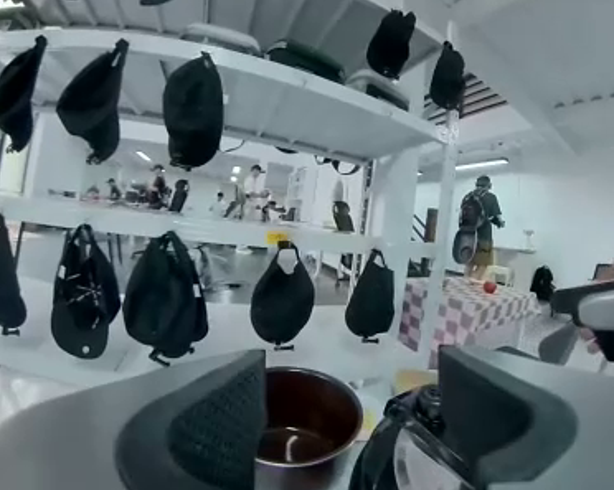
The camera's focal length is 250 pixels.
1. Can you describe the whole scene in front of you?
A white rack hung with black caps stands in front of you, with a brown-lined pot between your gripper's fingers. To the right, a person wearing a backpack stands near a table with a checkered cloth. Beyond the rack, more people are in a large, bright room.
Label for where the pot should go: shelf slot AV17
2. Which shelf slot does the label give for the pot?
AV17
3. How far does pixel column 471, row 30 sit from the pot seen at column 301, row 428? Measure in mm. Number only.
2702
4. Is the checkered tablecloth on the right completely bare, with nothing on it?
No, there's a red item on it.
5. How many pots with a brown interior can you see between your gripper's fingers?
One
